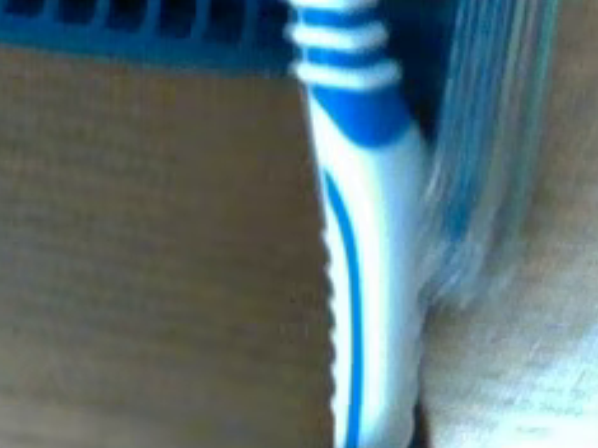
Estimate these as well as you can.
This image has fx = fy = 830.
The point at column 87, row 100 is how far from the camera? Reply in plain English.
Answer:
The point at column 87, row 100 is at a depth of 3.6 in.
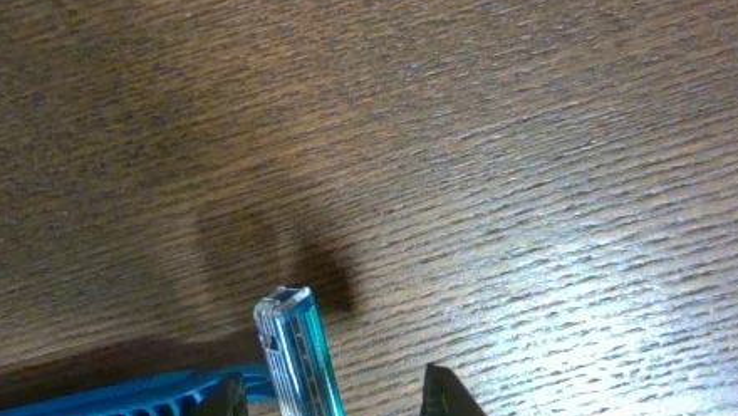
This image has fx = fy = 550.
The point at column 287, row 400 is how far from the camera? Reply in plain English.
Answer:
The point at column 287, row 400 is at a depth of 4.0 in.
